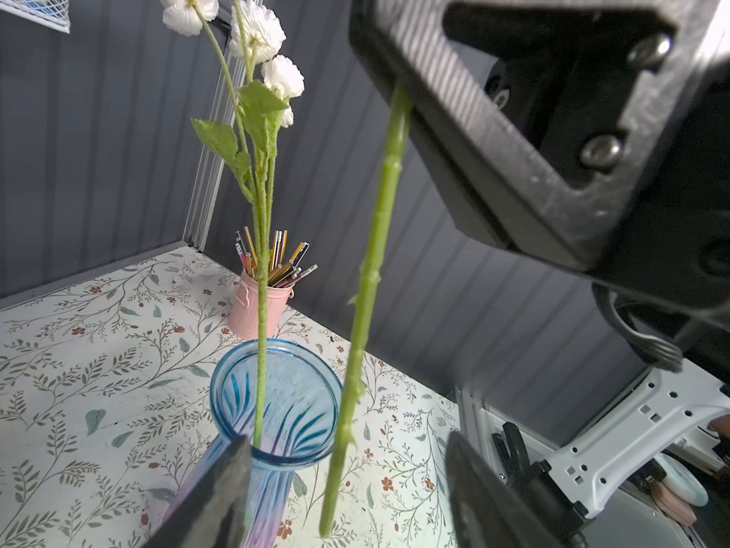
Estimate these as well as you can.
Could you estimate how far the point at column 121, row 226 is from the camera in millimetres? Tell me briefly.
Depth: 551 mm.
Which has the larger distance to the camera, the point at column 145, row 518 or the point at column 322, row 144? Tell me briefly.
Probably the point at column 322, row 144.
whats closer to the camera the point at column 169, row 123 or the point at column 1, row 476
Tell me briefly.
The point at column 1, row 476 is closest.
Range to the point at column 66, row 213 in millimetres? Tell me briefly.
Close to 444 mm.
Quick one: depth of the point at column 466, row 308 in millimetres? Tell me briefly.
683 mm, roughly.
